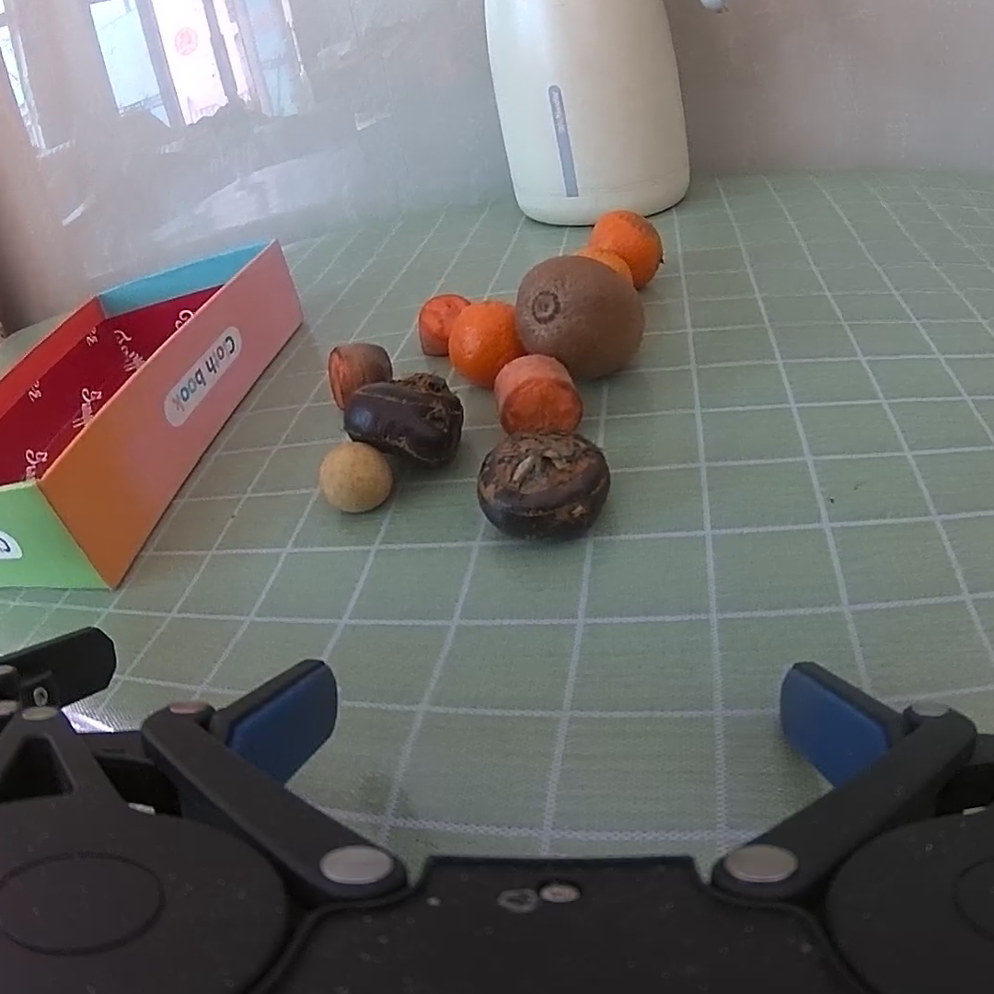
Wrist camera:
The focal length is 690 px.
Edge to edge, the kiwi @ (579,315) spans 2.1 inches.
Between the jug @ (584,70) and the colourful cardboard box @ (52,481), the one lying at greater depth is the jug.
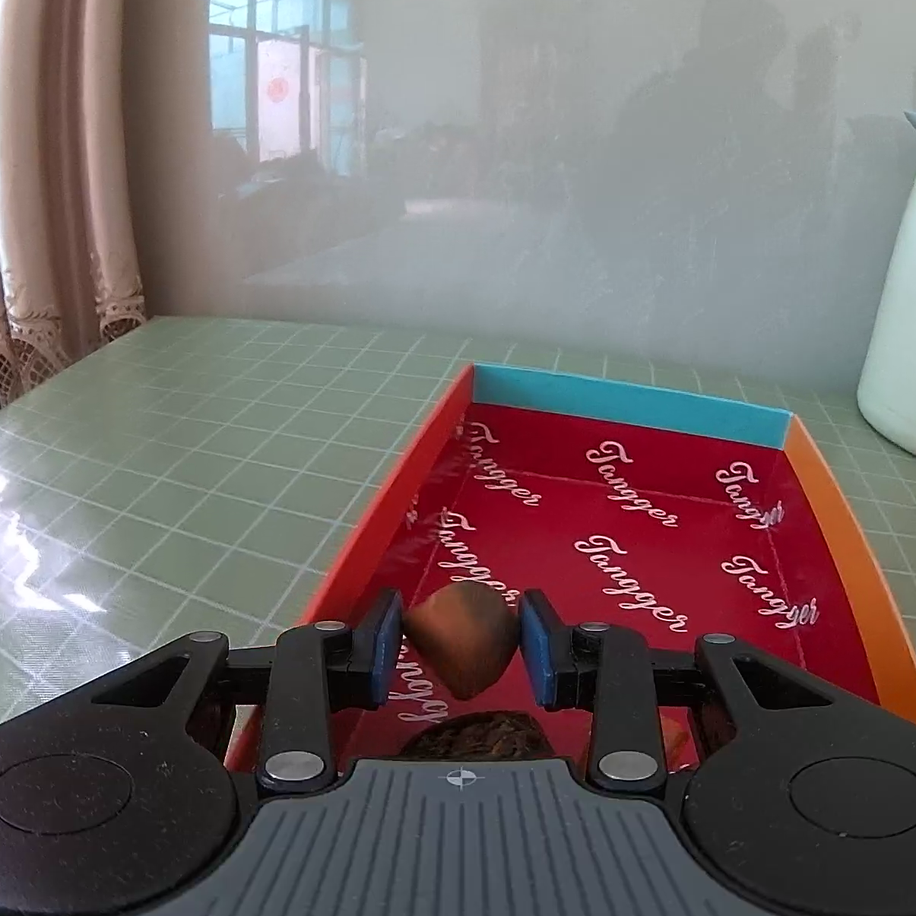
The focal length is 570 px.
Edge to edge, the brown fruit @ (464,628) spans 0.9 inches.
